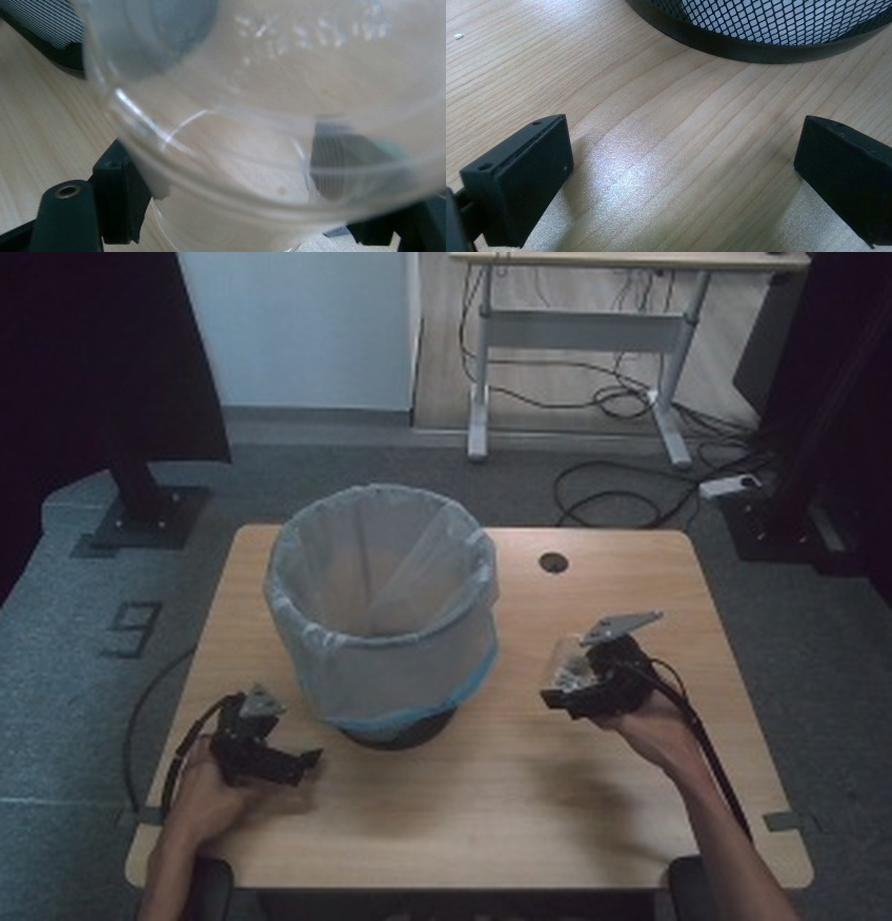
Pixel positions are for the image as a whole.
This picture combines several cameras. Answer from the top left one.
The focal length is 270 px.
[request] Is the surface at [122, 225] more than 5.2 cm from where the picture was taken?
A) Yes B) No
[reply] A
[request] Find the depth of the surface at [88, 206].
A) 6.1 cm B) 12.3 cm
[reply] A
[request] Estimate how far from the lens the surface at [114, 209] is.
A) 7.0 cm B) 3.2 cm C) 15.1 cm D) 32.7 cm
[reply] A
